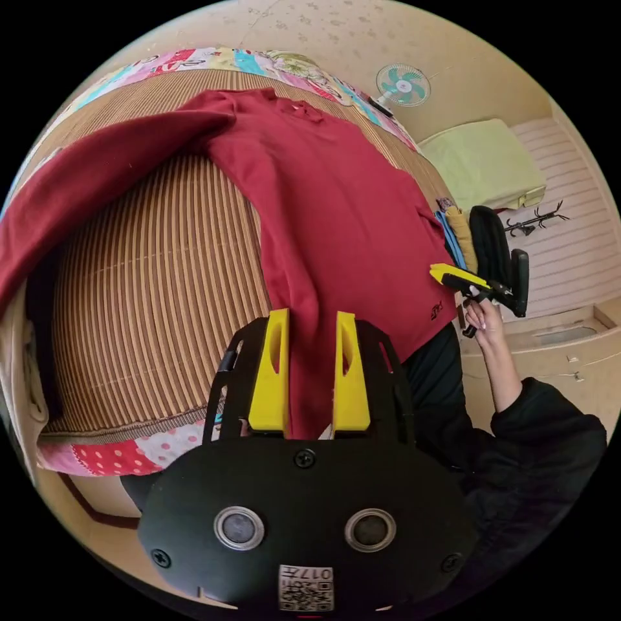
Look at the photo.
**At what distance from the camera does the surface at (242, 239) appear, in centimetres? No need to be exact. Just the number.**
19

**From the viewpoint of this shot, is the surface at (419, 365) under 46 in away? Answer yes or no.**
Yes

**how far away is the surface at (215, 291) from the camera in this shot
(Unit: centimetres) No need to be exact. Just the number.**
17

